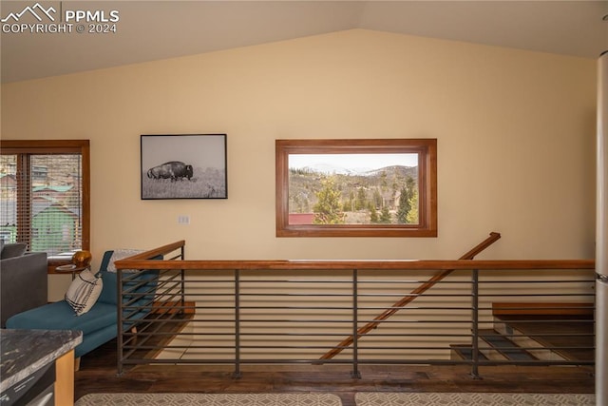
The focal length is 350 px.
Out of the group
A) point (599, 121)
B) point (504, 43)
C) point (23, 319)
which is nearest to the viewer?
point (599, 121)

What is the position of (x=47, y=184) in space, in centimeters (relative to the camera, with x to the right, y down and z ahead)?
(-301, -21, 406)

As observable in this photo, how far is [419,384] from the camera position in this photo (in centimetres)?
226

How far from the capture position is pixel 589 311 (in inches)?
148

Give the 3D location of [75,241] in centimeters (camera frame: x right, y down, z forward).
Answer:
(-267, 45, 405)

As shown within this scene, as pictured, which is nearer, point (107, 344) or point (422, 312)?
point (107, 344)

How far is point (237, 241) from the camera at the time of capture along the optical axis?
12.8 feet

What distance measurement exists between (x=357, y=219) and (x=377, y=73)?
1629 mm

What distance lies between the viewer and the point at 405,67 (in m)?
3.82

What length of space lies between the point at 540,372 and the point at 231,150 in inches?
132

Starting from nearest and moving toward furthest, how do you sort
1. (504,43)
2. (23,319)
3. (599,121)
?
(599,121) < (23,319) < (504,43)

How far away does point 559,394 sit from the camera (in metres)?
2.17

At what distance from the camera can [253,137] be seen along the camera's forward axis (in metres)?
3.86

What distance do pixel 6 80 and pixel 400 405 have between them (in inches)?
198

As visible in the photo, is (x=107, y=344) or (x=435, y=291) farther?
(x=435, y=291)

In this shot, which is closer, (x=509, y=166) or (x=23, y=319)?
(x=23, y=319)

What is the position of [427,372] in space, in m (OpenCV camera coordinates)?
(0.86, 1.18, 2.41)

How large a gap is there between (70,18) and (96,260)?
2462 millimetres

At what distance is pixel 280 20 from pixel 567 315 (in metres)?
4.38

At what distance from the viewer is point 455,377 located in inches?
92.0

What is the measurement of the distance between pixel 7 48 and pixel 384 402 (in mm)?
4363

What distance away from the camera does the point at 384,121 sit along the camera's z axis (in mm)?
3820

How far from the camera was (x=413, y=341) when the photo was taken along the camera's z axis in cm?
377
